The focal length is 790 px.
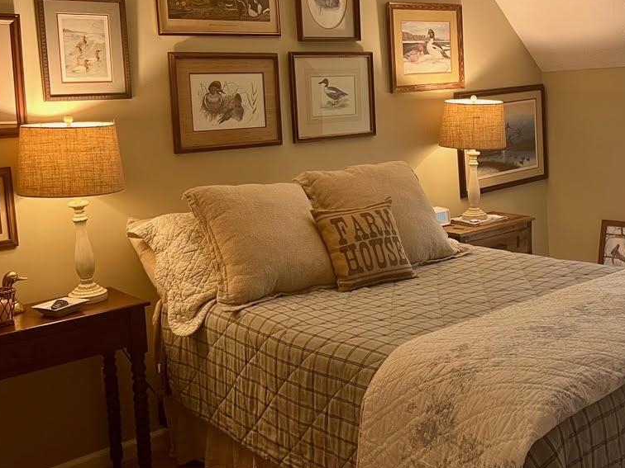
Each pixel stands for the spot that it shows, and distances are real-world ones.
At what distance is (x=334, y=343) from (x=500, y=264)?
3.75 feet

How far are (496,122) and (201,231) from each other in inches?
74.3

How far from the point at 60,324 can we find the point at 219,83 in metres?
1.32

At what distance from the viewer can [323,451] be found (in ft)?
7.95

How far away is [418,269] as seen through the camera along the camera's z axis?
10.9ft

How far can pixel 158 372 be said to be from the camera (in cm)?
337

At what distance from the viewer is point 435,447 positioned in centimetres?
201

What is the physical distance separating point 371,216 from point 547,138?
2374 mm

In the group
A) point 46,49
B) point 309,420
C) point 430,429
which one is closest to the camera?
point 430,429

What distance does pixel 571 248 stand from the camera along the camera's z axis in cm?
509

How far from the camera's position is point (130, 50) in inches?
131

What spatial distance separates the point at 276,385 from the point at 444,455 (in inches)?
30.4

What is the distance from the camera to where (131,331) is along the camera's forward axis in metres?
2.99

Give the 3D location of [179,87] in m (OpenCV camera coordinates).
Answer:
(-0.58, -0.64, 3.45)

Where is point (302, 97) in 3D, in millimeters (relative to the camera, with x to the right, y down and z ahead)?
(-50, -672, 3856)

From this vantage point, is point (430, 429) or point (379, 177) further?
point (379, 177)

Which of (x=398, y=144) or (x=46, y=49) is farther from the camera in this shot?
(x=398, y=144)

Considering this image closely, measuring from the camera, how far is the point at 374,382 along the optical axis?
2.22 m

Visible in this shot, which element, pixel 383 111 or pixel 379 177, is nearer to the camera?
pixel 379 177

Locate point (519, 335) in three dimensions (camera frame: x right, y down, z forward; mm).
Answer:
(599, 294, 2263)

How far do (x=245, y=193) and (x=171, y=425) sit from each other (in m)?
1.02

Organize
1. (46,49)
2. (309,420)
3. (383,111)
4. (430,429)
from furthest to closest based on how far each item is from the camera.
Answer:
1. (383,111)
2. (46,49)
3. (309,420)
4. (430,429)

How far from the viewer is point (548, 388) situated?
193cm
